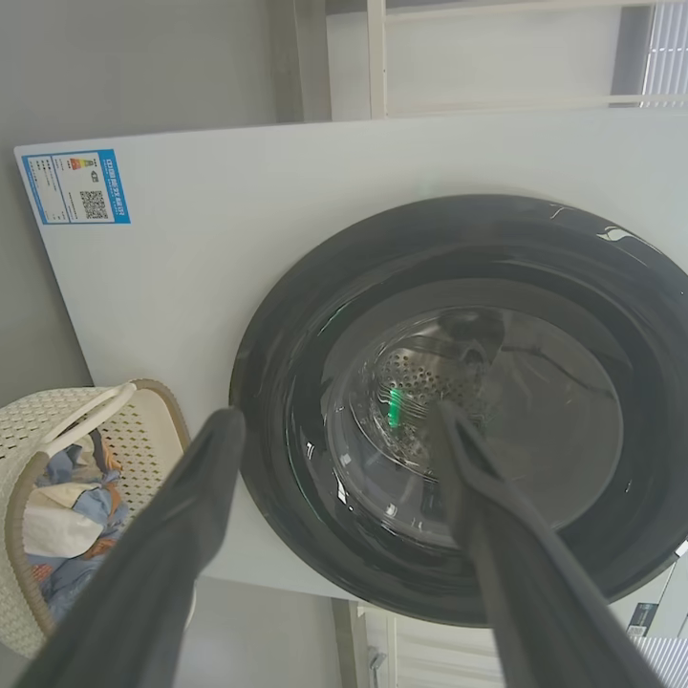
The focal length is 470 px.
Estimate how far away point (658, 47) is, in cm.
108.2
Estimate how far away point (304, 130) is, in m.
0.384
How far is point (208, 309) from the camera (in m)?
0.477
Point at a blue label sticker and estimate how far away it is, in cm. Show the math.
Location: (75, 178)
Endpoints: (72, 152), (79, 223)
Span in pixels = sqrt((79 - 72)^2 + (223 - 152)^2) = 71 px
Real span ≈ 6.5 cm
Distance from the camera = focal length * real span / span in pixels = 470 * 6.5 / 71 = 43.0 cm
